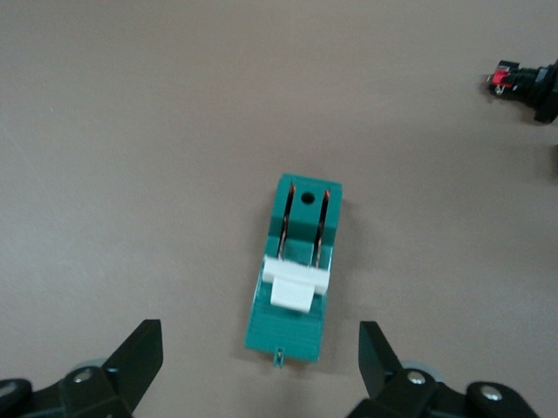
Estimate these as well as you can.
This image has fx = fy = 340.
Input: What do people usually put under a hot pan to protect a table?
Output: A trivet or heat mat
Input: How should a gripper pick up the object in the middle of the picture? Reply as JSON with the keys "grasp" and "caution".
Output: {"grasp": "Close the fingers gently on the two long sides of the body", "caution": "Avoid pushing on the white part or the thin metal strips"}
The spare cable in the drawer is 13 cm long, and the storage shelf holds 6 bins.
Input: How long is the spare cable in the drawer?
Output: The spare cable is 13 cm long.
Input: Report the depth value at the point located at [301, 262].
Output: approx. 0.203 m
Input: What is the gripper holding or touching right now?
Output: Nothing
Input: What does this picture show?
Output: A teal plastic device with a white piece and two metal strips lies on a plain greyish-beige surface, with black gripper fingers at the bottom and a black and red part at the upper right.
